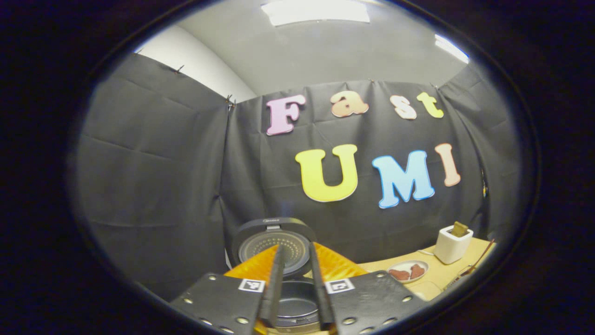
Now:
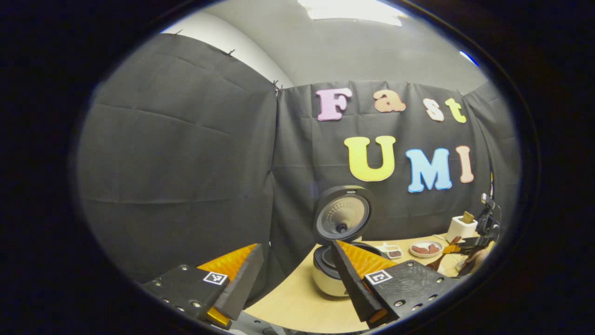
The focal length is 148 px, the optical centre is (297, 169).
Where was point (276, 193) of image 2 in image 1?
[228, 219]
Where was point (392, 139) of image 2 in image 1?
[353, 148]
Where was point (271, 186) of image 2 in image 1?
[222, 212]
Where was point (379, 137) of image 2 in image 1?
[336, 147]
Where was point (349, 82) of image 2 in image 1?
[304, 87]
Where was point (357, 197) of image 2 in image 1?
[284, 232]
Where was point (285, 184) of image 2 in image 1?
[234, 208]
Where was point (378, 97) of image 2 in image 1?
[336, 101]
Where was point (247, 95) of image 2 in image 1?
[192, 114]
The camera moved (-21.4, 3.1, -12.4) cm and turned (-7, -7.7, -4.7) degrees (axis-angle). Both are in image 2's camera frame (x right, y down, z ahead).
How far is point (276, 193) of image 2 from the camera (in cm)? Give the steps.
Same point in image 1: (228, 219)
Lens distortion: too large to triangulate
Depth by eye ≈ 109.5 cm
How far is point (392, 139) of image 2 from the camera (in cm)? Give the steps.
Same point in image 1: (353, 148)
Lens distortion: too large to triangulate
Depth by eye ≈ 85.6 cm
